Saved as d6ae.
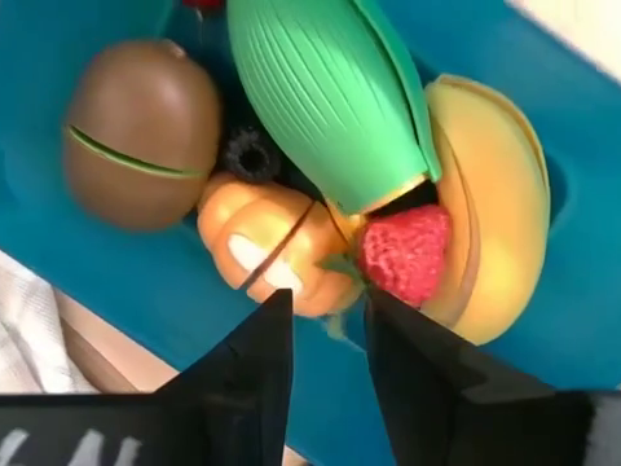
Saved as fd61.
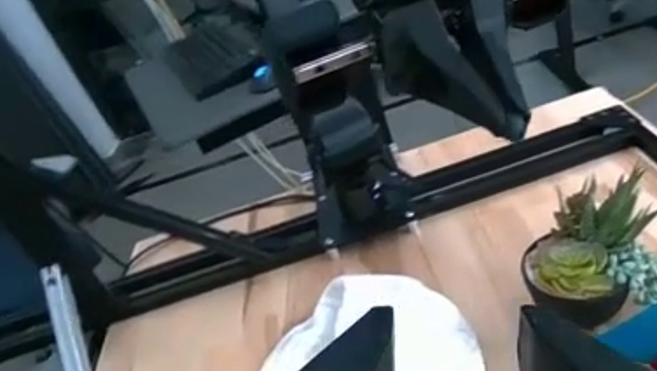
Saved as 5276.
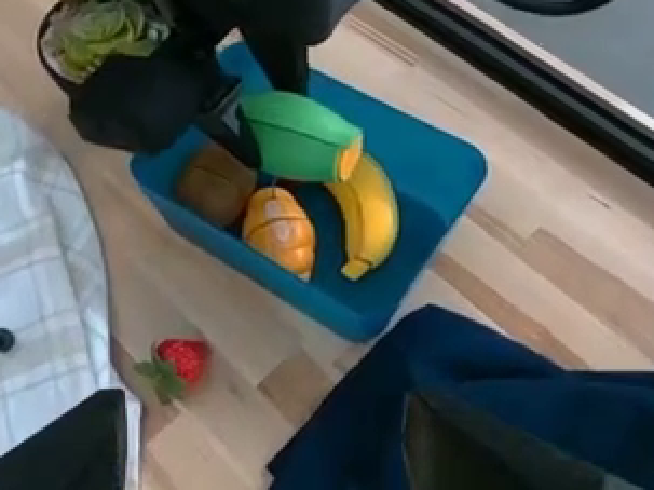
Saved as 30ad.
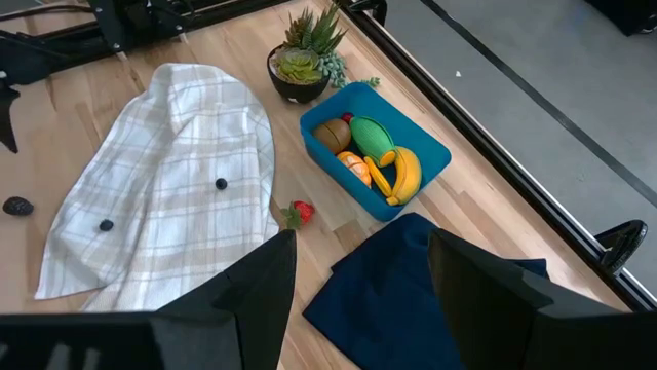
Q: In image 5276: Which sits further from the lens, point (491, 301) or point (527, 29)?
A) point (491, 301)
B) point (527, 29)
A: B) point (527, 29)
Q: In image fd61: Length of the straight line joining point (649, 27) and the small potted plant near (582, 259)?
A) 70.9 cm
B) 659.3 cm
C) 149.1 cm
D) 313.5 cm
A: D) 313.5 cm
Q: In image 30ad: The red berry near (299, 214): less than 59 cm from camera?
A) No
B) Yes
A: B) Yes
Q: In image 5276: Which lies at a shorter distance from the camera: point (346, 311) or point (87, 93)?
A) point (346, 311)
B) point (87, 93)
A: B) point (87, 93)
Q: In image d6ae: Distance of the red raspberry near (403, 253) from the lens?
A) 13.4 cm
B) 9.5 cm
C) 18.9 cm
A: A) 13.4 cm
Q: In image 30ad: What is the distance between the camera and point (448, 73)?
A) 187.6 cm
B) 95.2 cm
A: A) 187.6 cm
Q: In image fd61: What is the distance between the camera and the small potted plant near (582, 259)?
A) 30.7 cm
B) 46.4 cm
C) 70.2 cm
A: B) 46.4 cm
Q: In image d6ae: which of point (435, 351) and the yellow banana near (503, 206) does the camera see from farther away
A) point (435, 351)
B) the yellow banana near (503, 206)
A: B) the yellow banana near (503, 206)
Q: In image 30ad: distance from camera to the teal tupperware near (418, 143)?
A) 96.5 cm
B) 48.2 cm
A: B) 48.2 cm
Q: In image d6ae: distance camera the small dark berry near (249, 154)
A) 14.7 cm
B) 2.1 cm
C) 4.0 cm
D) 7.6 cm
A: A) 14.7 cm
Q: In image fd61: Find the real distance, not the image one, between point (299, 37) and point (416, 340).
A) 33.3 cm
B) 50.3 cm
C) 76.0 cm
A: A) 33.3 cm
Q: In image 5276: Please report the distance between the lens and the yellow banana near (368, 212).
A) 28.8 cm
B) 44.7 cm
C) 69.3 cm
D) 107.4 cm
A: B) 44.7 cm
